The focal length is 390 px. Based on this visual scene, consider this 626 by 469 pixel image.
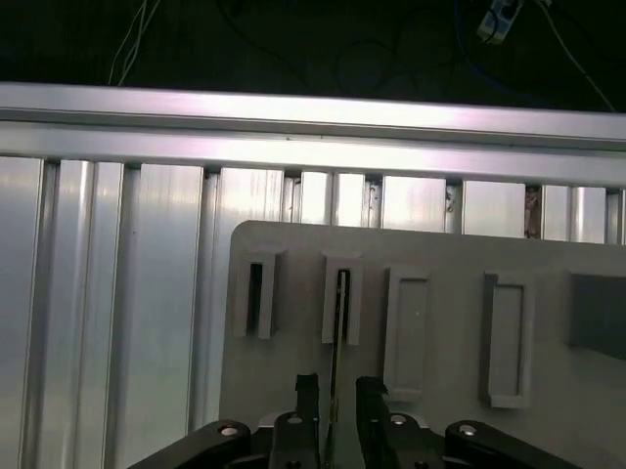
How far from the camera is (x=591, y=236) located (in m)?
0.188

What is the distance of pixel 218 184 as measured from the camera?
7.63 inches

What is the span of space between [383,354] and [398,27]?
107.6 cm

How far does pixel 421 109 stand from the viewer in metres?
0.191

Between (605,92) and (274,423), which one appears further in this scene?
(605,92)

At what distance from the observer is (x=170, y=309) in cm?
18.9

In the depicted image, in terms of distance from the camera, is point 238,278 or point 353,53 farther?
point 353,53

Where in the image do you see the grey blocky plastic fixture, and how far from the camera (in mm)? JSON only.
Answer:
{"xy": [440, 254], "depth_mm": 181}

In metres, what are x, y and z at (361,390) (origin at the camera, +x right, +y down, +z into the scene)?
(0.018, 0.054, 0.138)

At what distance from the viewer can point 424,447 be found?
3.62 inches

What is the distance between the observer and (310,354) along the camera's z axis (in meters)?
0.180

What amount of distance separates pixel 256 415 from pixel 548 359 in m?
0.139

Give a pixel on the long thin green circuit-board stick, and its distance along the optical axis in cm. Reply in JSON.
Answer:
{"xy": [339, 304], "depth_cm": 16.1}

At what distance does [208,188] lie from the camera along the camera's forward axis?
0.637 feet

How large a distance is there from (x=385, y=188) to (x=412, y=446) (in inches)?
4.91

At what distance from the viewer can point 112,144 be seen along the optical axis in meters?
0.191

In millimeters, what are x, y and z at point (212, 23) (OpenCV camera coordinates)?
(-265, -583, 1033)

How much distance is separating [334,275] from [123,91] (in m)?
0.139

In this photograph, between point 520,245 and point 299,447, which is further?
point 520,245
